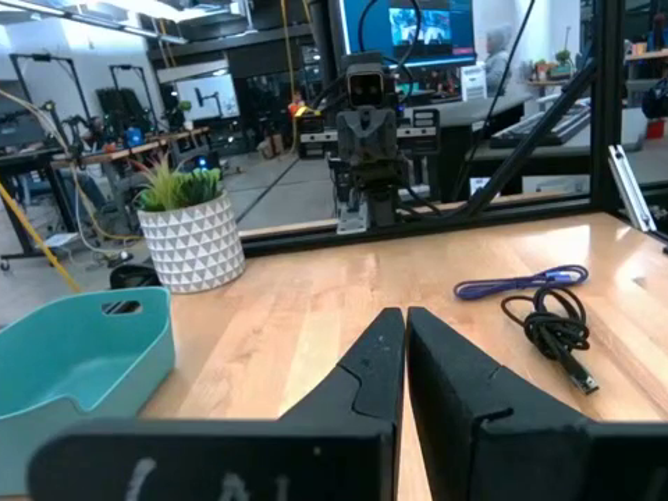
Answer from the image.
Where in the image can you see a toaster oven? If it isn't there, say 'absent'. absent
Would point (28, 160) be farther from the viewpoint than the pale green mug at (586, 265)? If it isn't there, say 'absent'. absent
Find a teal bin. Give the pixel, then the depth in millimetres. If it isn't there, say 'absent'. (39, 376), 452 mm
